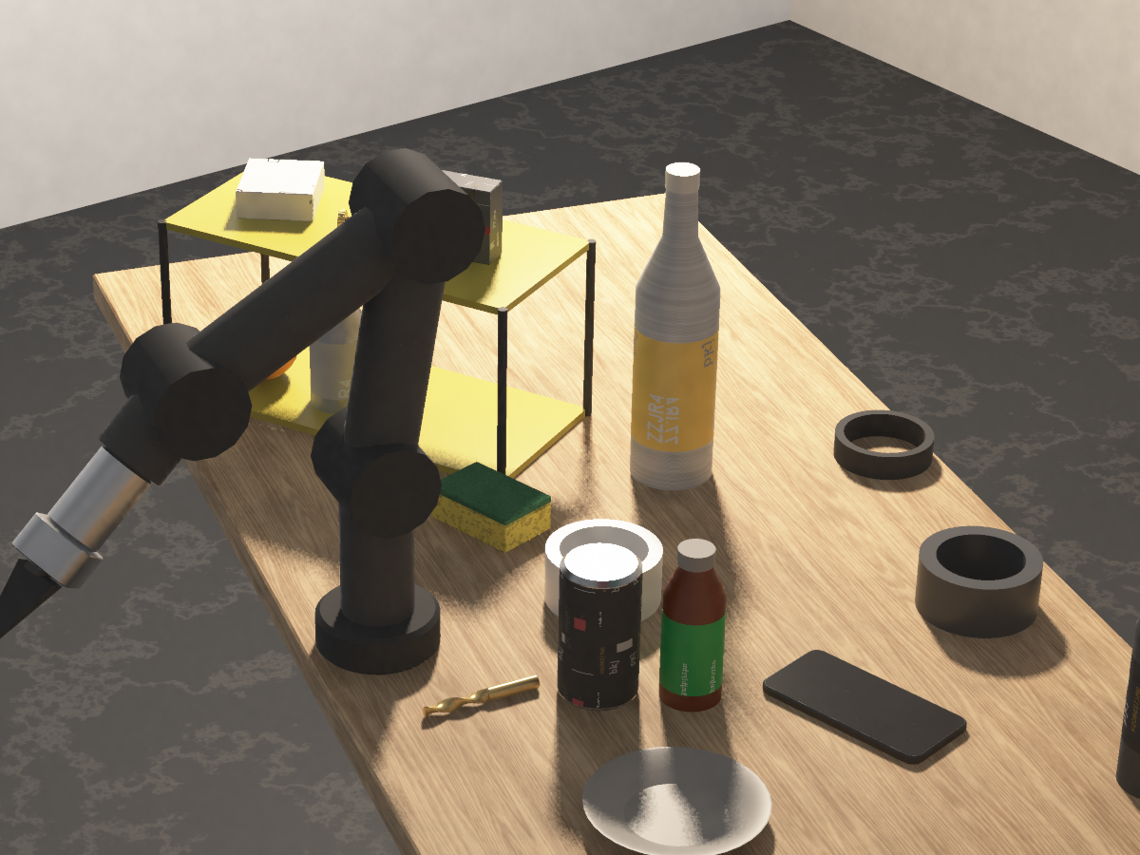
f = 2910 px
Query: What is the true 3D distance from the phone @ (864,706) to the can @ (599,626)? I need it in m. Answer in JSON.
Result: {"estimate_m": 0.23}
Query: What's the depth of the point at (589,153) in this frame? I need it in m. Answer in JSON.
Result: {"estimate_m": 5.36}
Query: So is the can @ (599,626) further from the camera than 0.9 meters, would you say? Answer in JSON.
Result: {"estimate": true}
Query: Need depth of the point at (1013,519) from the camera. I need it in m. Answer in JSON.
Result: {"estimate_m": 4.20}
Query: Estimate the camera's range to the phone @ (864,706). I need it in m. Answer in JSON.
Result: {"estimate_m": 2.33}
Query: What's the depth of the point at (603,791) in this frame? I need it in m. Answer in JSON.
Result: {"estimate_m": 2.22}
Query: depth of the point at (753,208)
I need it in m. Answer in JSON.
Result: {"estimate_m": 5.15}
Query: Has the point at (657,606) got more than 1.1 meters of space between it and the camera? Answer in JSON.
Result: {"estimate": true}
